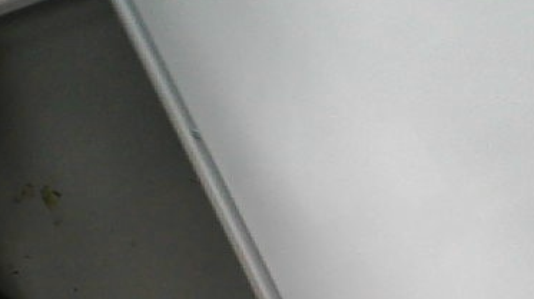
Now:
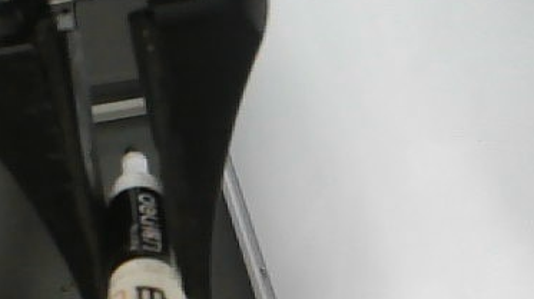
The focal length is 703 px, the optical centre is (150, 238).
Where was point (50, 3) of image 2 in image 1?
moved
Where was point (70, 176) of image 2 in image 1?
moved
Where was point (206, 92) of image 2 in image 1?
moved
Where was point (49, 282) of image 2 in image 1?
out of view
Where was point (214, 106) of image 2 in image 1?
moved
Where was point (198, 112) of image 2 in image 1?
out of view
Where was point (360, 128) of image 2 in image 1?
out of view
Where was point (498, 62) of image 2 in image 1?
out of view
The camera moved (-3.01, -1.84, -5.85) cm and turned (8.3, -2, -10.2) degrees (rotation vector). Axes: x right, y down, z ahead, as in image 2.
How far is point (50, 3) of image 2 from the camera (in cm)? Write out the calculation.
In image 1: it moved, so can't triangulate
Depth ≈ 13.9 cm
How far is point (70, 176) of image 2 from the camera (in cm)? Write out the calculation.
In image 1: it moved, so can't triangulate
Depth ≈ 15.0 cm
